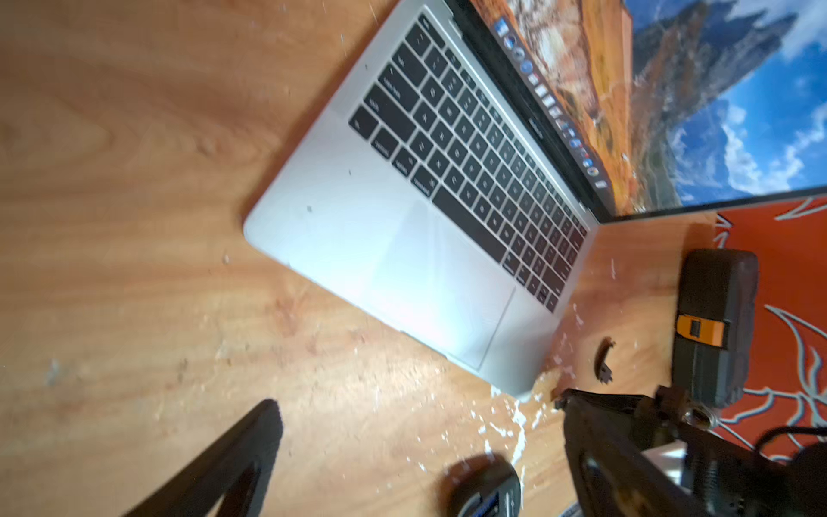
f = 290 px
From the end effector fingertips to the slim silver-grey laptop at (x=495, y=133) it is 0.228 m.
